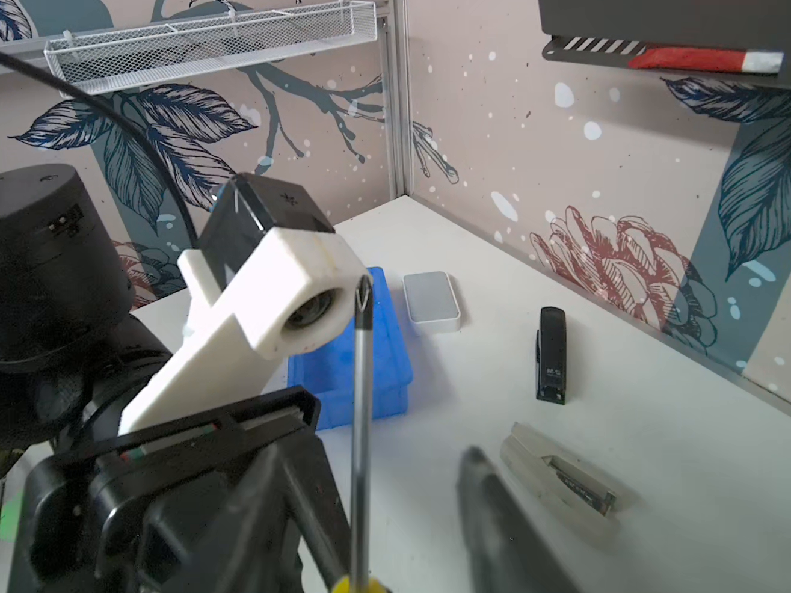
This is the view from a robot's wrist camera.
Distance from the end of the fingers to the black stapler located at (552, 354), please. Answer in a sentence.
The Euclidean distance from the gripper fingertips to the black stapler located at (552, 354) is 422 mm.

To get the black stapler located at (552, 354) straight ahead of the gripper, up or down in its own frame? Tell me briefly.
You'd move down.

